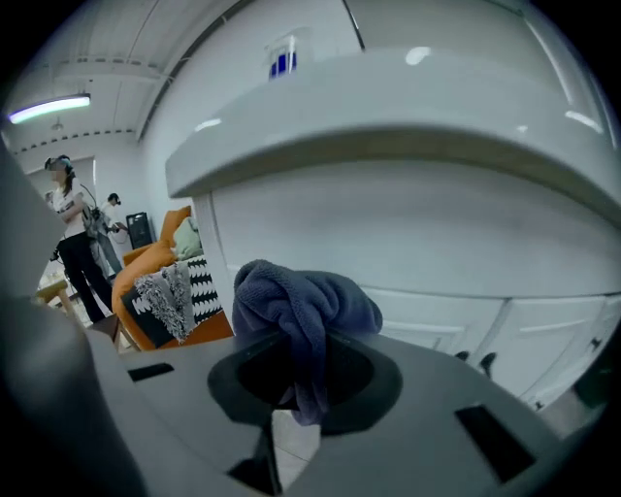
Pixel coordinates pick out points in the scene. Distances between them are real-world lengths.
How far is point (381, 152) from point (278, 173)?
0.227 ft

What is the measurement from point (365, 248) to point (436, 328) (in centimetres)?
9.4

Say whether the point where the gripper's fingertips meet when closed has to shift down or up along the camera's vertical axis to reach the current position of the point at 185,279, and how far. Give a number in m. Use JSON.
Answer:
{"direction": "down", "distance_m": 0.039}

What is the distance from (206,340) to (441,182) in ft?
2.453

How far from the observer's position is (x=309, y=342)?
0.272 ft

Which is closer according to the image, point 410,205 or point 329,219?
point 410,205

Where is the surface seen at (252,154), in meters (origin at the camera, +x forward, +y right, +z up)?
(0.072, -0.033, 0.055)

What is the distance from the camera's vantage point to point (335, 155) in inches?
2.94

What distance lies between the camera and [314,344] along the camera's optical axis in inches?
3.25

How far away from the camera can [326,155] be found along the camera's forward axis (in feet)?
0.247

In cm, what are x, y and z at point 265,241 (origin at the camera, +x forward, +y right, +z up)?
(12.5, -4.0, 0.9)

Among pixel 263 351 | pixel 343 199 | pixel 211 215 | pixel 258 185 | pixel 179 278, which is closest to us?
pixel 263 351

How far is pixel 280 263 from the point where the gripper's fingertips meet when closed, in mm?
51

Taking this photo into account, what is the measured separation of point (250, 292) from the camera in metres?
0.087

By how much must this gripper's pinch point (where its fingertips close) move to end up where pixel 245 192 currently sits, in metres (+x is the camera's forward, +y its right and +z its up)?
(0.009, -0.050, 0.104)

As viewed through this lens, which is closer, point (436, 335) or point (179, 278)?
point (436, 335)

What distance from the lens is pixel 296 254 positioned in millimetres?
117

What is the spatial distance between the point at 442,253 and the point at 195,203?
251mm

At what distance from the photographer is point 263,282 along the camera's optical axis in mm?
90

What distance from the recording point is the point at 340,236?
0.098 m

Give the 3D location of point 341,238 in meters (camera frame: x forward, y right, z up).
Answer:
(0.098, 0.021, 0.009)

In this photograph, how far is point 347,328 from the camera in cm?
8.8

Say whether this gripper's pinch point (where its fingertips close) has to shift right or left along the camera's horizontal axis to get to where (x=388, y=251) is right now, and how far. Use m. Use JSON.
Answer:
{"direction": "right", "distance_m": 0.058}

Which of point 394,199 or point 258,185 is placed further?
point 258,185

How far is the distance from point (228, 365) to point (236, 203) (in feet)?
0.410

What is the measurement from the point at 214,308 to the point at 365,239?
0.574m

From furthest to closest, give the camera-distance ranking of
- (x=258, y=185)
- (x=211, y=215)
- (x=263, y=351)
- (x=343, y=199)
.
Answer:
(x=211, y=215)
(x=258, y=185)
(x=343, y=199)
(x=263, y=351)
